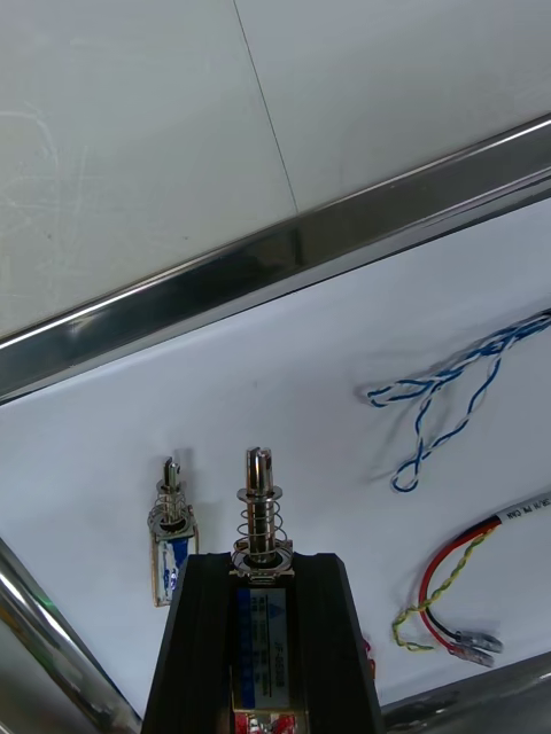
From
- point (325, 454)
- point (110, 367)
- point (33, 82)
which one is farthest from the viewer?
point (325, 454)

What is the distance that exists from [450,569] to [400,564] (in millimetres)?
23

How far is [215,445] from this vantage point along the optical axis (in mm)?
149

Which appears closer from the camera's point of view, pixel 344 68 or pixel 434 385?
pixel 344 68

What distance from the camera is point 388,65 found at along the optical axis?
11.7 centimetres

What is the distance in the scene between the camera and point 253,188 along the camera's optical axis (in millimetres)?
124

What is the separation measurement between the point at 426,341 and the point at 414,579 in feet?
0.346

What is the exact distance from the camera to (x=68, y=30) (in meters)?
0.106

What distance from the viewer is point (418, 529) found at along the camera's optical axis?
0.175 metres

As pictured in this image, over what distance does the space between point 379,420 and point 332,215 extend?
70 mm

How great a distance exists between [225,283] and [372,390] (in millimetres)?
60

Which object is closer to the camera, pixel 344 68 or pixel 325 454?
pixel 344 68

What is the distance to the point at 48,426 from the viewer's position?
13.8 cm

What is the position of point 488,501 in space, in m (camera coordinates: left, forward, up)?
(-0.087, 0.175, -0.057)

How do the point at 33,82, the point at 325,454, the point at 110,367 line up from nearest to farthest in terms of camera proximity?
the point at 33,82 < the point at 110,367 < the point at 325,454

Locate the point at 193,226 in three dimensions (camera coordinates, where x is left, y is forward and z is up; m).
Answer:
(0.020, 0.125, 0.036)

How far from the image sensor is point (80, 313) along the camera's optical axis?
130mm

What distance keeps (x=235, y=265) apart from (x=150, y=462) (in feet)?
0.230

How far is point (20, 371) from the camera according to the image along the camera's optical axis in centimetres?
13.0

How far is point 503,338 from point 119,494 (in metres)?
0.138

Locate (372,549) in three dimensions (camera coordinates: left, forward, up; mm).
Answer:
(-42, 176, -76)

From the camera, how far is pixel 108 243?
0.124 metres

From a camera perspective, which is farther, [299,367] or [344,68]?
[299,367]
